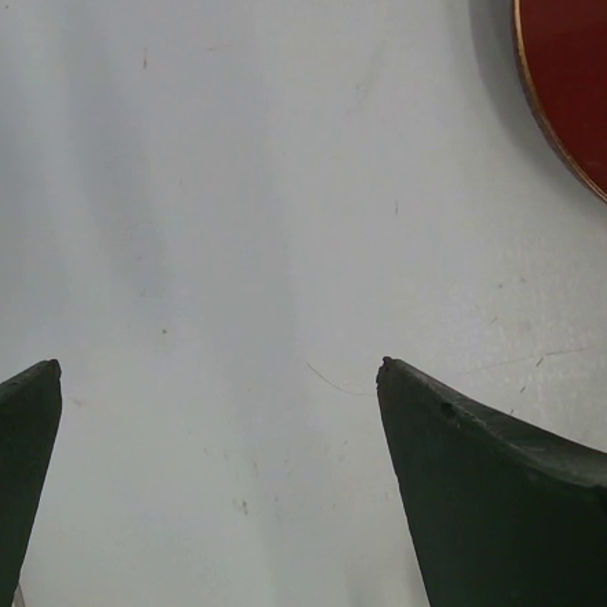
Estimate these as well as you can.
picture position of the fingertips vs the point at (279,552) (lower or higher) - higher
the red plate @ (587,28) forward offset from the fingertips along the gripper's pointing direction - 221 millimeters
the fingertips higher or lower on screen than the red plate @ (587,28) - lower
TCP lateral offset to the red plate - 200 millimeters right
